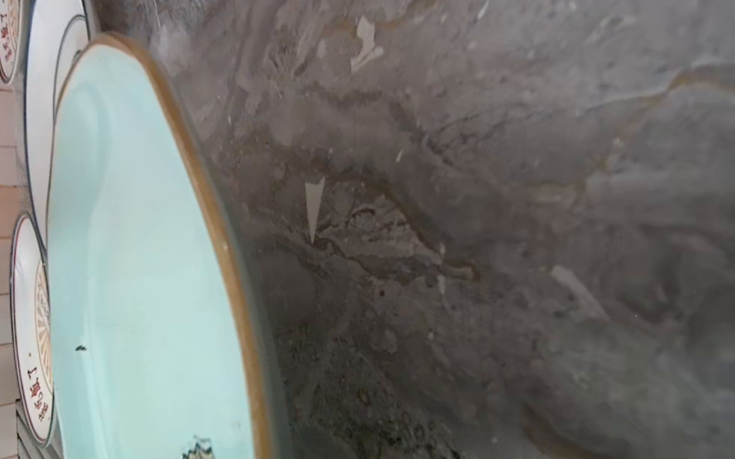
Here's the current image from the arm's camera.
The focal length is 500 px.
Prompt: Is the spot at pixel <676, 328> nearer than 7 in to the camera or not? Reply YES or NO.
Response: YES

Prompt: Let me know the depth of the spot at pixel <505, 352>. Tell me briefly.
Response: About 4.8 in.

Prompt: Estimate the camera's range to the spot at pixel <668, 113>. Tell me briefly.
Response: Around 3.9 in.

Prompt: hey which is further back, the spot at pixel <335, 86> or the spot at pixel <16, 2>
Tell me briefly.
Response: The farther one is the spot at pixel <16, 2>.

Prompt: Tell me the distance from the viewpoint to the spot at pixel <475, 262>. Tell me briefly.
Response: It's about 5.0 in away.

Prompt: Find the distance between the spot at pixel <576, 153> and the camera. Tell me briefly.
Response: Around 4.3 in.

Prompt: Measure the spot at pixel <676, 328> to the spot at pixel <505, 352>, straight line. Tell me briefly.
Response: Best guess: 1.3 in.

